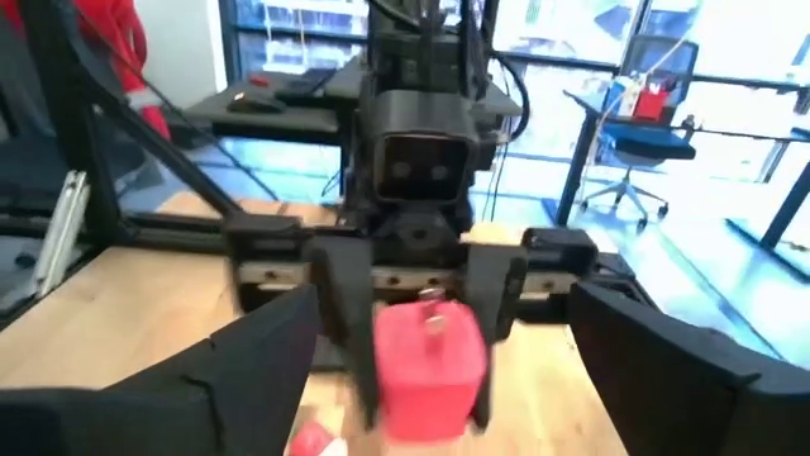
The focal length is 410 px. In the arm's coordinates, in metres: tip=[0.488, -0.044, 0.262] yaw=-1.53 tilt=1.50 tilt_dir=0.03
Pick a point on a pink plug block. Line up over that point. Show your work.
Pink plug block: pixel (428, 341)
Where the gripper would land: (442, 361)
Offset right in the image ≈ -0.004 m
Offset up in the image ≈ 0.004 m
Image right, in the arm's axes = (cos(yaw), sin(yaw)) = (cos(-1.53), sin(-1.53)) = (0.041, -0.999)
Image up, in the arm's axes = (-sin(yaw), cos(yaw)) = (0.999, 0.041)
Move = offset right × image right + offset up × image up = -0.004 × (0.041, -0.999) + 0.004 × (0.999, 0.041) = (0.004, 0.004) m
New position = tip + move = (0.488, -0.044) + (0.004, 0.004) = (0.492, -0.040) m
Length of the move = √(0.004² + 0.004²) = 0.006 m
Lined up to begin with (within 0.02 m)? 0.006 < 0.02, so yes
